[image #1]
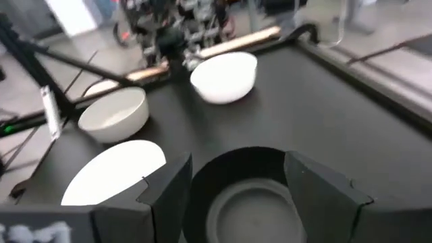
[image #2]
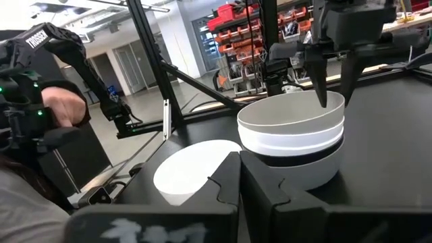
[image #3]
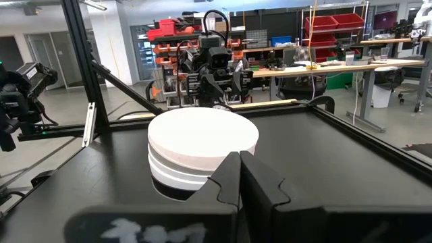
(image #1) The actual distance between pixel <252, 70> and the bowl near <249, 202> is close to 12 inches.
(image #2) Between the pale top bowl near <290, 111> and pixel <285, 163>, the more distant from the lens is the pale top bowl near <290, 111>.
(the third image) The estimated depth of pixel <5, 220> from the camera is 15 inches.
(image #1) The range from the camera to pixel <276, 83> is 22 inches.
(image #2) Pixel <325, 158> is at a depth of 12 inches.
